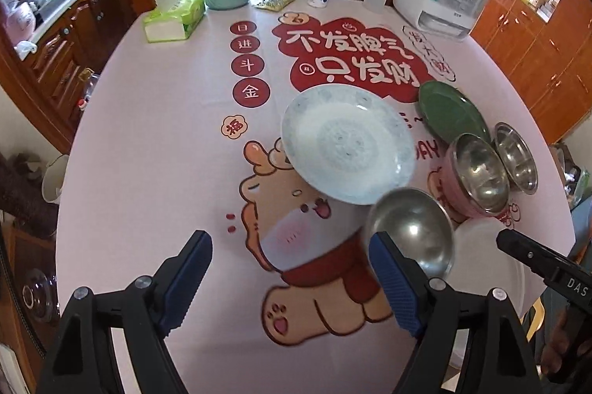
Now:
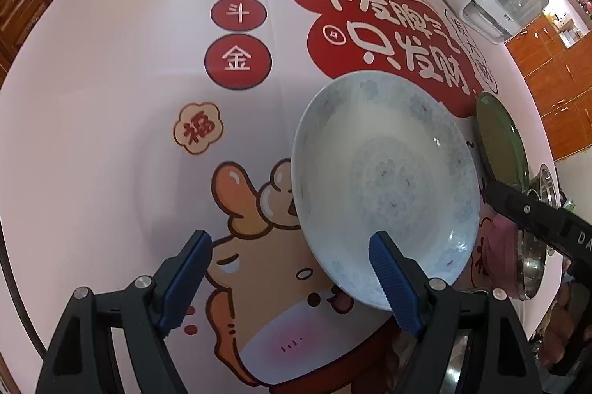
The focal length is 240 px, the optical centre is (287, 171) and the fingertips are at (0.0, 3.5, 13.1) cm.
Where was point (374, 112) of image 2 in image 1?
[330, 106]
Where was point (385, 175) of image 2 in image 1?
[340, 139]
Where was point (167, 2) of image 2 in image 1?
[202, 62]
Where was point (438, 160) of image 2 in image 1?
[380, 127]
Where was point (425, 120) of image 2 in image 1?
[367, 106]
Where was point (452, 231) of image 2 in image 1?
[398, 166]
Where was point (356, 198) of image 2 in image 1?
[322, 151]
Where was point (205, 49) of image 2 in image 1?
[232, 88]
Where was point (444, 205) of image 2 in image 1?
[387, 152]
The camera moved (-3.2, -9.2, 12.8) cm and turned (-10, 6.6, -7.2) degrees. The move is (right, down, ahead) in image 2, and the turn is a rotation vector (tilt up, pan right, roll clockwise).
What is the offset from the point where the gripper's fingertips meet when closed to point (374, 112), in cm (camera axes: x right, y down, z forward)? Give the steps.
Same point in image 1: (330, 106)
Lens distortion: small
Corrected for the turn = (330, 106) rotated by (10, -6.6, 7.2) degrees = (315, 65)
Parallax in x = 315 − 374 = -59 px
Pixels from centre = 315 − 287 = 28 px
Depth = (focal length × move right − pixels from centre × move ahead) / parallax = (240 × (-3.2) − 28 × 12.8) / (-59) = (-768 − 358.4) / (-59) = -1126.4 / (-59) = 19.1 cm
Right of the camera ≈ 7.4 cm
Down from the camera ≈ -5.1 cm
From the fingertips = (right, down, depth) − fingertips = (7.4, -5.1, 19.1) − (0.0, 3.5, 13.1) = (7.4, -8.6, 6.0) cm
Would the fingertips close on that exact spot? no
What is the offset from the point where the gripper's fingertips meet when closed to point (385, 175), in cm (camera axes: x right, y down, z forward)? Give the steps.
Same point in image 1: (340, 139)
Lens distortion: small
Corrected for the turn = (340, 139) rotated by (10, -6.6, 7.2) degrees = (319, 101)
Parallax in y = 101 − 175 = -74 px
Pixels from centre = 101 − 171 = -70 px
Depth = (focal length × move down − pixels from centre × move ahead) / parallax = (240 × (-9.2) − (-70) × 12.8) / (-74) = (-2208 − (-896)) / (-74) = -1312 / (-74) = 17.7 cm
Right of the camera ≈ 7.6 cm
Down from the camera ≈ 0.3 cm
From the fingertips = (right, down, depth) − fingertips = (7.6, 0.3, 17.7) − (0.0, 3.5, 13.1) = (7.6, -3.2, 4.6) cm
Would the fingertips close on that exact spot? no
